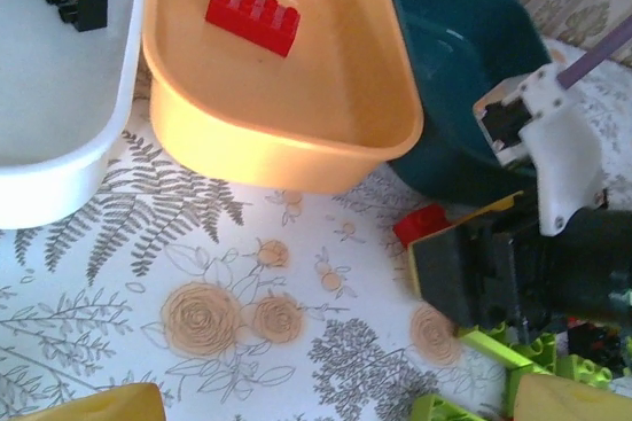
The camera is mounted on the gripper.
Question: From the middle of the image, which direction, right or left, should a sideways sweep go so that it reaches the border having never met the white container at column 45, row 87?
Answer: right

Question: Suppose the lens faces south horizontally: is the white container at column 45, row 87 more to the west or east of the image centre?
Answer: east

